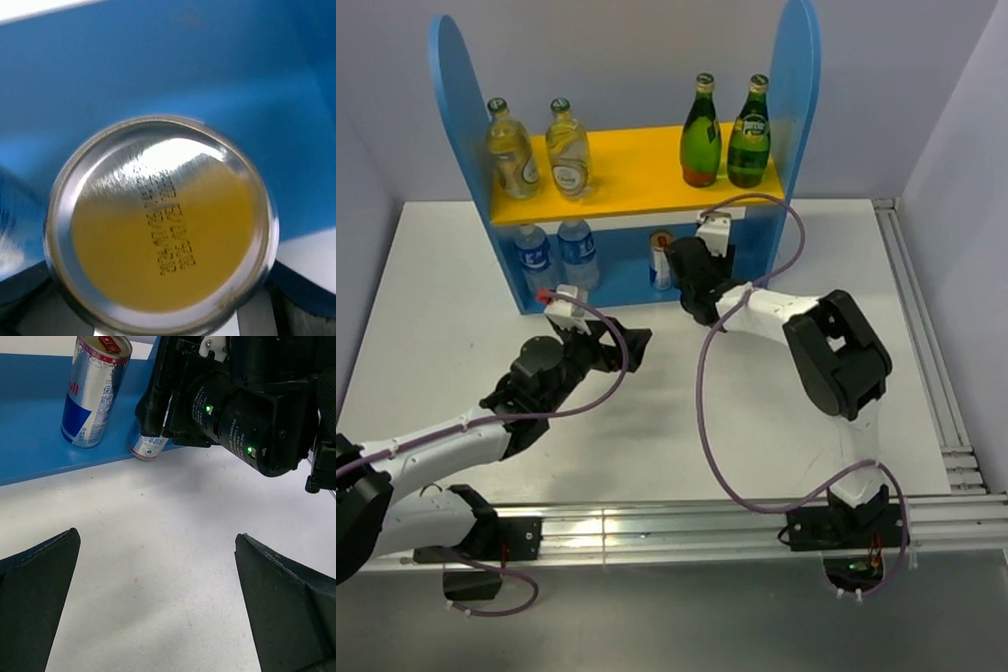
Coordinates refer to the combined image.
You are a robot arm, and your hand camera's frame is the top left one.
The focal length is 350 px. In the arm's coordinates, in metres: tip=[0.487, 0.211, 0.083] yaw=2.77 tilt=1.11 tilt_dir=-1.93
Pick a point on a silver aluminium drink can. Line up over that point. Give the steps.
Silver aluminium drink can: pixel (161, 227)
Going straight down, the gripper lands at: (168, 228)
Offset right in the picture ≈ 0.003 m
Offset up in the picture ≈ -0.006 m
Picture right, in the arm's axes = (cos(yaw), sin(yaw)) = (cos(2.77), sin(2.77)) = (-0.932, 0.363)
Picture up, in the arm's axes = (-sin(yaw), cos(yaw)) = (-0.363, -0.932)
Move = offset right × picture right + offset up × picture up = 0.003 × (-0.932, 0.363) + (-0.006) × (-0.363, -0.932) = (-0.001, 0.007) m
Target = tip + move = (0.487, 0.211) + (-0.001, 0.007) = (0.486, 0.218) m
Length of the move = √((-0.001)² + 0.007²) = 0.007 m
Lined up before the move (within 0.02 m)? 0.007 < 0.02, so yes
